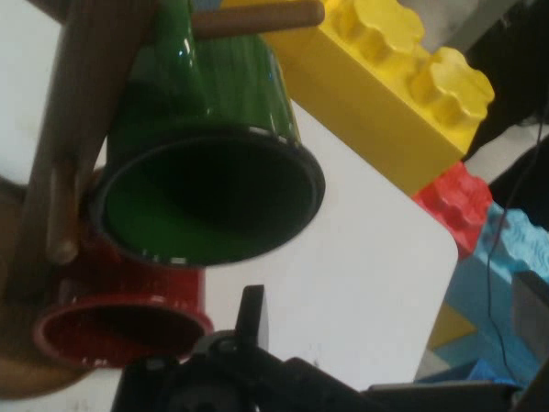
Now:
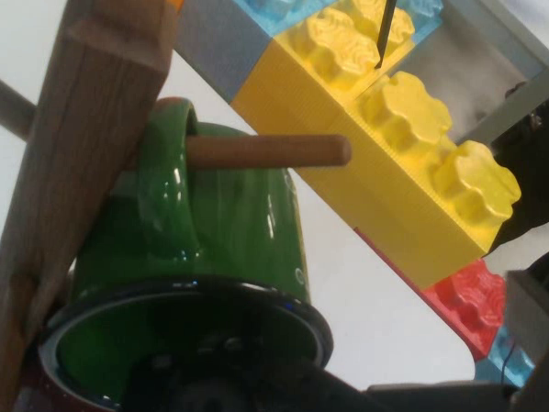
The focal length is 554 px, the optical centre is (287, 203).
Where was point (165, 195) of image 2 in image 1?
[180, 63]
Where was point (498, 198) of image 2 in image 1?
[472, 100]
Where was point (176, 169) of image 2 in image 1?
[185, 39]
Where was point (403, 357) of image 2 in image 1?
[392, 245]
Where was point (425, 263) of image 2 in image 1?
[409, 171]
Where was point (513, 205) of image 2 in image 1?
[487, 106]
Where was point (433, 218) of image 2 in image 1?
[413, 126]
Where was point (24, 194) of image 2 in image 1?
[64, 72]
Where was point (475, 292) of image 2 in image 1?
[457, 194]
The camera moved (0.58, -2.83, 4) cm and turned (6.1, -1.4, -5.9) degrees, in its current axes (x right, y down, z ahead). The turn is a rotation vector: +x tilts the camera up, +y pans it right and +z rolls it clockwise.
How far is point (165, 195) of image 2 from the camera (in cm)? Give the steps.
Same point in image 1: (180, 63)
Lens distortion: small
Without the rotation = (180, 63) rotated by (-6.1, 1.4, 5.9) degrees = (208, 115)
Shift in y = 115 - 195 = -80 px
Pixels from centre = 115 - 203 = -88 px
Depth = (focal length · move down - pixels from centre · move ahead) / shift = (554 · (-2.83) - (-88) · 4) / (-80) = (-1567.82 - (-352)) / (-80) = -1215.82 / (-80) = 15.2 cm
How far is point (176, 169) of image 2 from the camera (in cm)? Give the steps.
Same point in image 1: (185, 39)
Lens distortion: small
Without the rotation = (185, 39) rotated by (-6.1, 1.4, 5.9) degrees = (215, 93)
Shift in y = 93 - 169 = -76 px
Pixels from centre = 93 - 203 = -110 px
Depth = (focal length · move down - pixels from centre · move ahead) / shift = (554 · (-2.83) - (-110) · 4) / (-76) = (-1567.82 - (-440)) / (-76) = -1127.82 / (-76) = 14.8 cm
